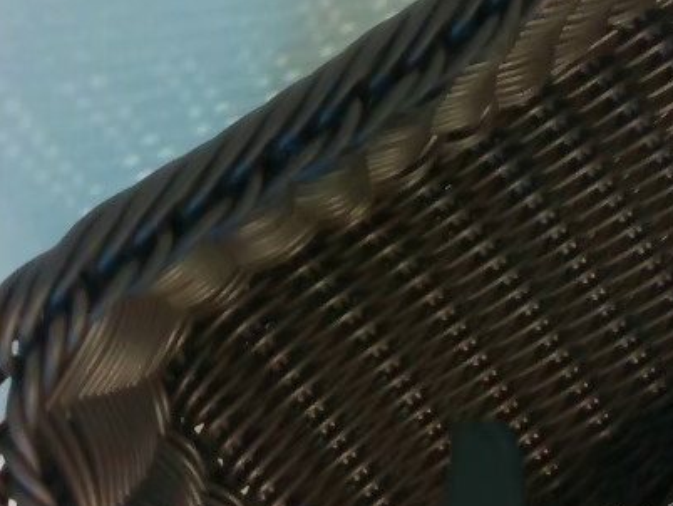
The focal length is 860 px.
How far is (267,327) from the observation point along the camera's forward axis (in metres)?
0.267

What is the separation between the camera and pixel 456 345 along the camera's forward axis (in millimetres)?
281

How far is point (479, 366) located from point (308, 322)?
0.059m

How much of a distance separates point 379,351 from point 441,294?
27 millimetres

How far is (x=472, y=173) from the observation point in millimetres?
274

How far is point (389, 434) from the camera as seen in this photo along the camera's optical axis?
280 mm

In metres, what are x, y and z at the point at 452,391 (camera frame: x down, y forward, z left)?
(0.044, 0.282, -0.038)

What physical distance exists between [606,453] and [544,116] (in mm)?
115

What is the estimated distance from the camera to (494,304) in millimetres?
282

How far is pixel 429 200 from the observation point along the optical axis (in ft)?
0.893

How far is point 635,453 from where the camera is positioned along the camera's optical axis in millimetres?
296

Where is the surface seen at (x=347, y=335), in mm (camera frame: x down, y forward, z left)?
(26, 273, -4)

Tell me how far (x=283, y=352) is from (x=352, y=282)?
0.030m

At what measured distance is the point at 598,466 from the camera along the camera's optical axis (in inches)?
11.58

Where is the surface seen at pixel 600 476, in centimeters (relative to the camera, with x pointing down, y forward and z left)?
(7.5, 29.4, -8.9)

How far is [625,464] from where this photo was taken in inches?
11.64

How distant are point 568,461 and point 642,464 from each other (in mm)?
27
